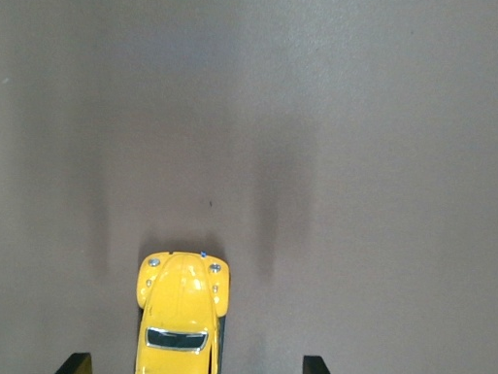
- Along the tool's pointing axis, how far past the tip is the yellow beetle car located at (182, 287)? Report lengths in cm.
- 2.7 centimetres
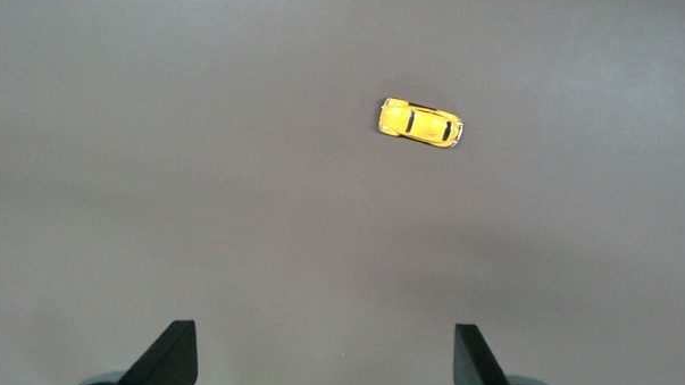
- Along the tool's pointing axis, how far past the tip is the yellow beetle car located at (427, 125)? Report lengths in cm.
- 41.0 centimetres
